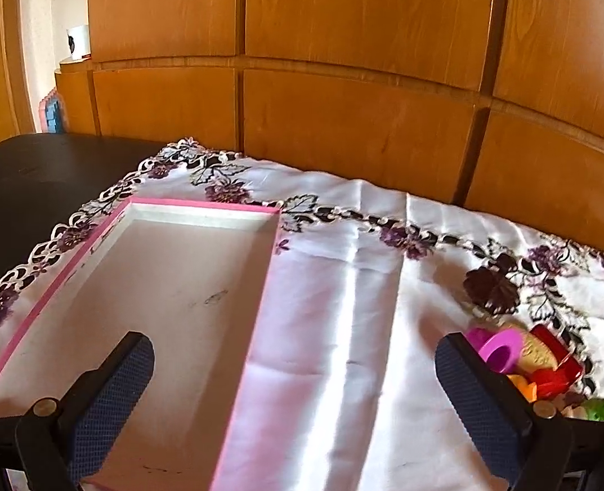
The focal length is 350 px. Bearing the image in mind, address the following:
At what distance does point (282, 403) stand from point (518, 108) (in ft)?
1.583

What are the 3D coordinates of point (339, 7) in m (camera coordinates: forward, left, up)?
(0.403, -0.056, 0.335)

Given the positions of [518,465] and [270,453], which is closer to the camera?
[518,465]

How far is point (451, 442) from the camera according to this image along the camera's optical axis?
0.677 ft

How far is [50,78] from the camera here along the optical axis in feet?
4.116

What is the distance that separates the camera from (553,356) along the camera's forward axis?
0.242 m

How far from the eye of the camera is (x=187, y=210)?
37.4 cm

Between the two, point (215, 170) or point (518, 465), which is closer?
point (518, 465)

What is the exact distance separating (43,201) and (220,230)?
31.6 centimetres

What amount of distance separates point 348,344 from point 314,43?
16.36 inches

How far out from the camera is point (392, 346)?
27.6 cm

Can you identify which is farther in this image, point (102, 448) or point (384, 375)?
point (384, 375)

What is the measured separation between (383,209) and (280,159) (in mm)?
221

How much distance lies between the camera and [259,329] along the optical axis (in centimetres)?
27.9

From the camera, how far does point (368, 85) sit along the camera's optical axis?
1.513 feet

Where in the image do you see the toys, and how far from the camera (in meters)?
(535, 367), 0.235 meters

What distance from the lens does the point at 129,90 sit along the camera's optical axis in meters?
0.589

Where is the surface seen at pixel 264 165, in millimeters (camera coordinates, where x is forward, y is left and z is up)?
(525, 57, 124)

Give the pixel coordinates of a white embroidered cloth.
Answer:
(358,317)
